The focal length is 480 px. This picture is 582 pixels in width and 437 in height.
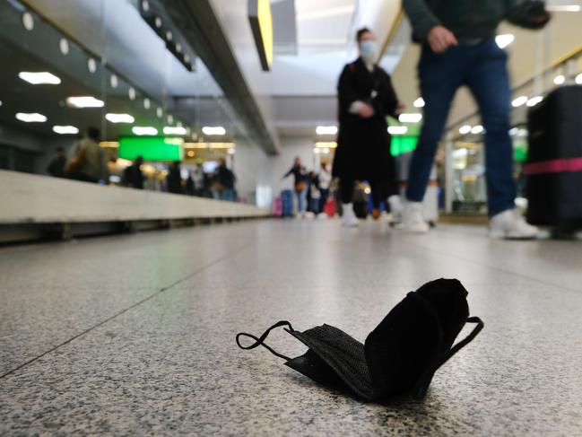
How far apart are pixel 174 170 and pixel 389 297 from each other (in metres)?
6.22

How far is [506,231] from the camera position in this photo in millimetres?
3639

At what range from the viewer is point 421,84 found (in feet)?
12.7

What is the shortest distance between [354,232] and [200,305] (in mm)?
4172

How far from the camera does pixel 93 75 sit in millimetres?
4363

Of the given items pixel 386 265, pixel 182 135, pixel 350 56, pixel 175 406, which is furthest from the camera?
pixel 350 56

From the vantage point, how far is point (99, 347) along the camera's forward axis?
30.7 inches

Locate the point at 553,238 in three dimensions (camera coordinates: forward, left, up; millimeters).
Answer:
(3764, -2075, -156)

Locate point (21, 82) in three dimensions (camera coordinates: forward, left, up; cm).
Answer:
(324, 183, 93)

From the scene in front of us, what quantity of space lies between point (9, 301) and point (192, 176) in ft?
22.8

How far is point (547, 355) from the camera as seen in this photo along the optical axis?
0.73 meters

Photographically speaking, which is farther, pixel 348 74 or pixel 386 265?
pixel 348 74

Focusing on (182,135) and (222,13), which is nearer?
(222,13)

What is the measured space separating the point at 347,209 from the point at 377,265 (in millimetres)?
4822

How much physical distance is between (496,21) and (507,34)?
3957 mm

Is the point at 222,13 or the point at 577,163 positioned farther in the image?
the point at 222,13

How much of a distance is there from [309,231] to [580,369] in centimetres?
511

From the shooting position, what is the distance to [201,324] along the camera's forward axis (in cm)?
95

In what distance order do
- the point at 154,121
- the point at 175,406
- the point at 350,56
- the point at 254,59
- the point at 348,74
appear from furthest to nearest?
the point at 350,56
the point at 254,59
the point at 154,121
the point at 348,74
the point at 175,406

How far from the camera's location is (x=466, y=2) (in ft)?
11.5

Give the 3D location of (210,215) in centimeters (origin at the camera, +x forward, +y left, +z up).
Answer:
(935, 158, 5)

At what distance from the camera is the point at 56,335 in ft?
2.86

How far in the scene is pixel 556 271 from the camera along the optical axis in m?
1.80
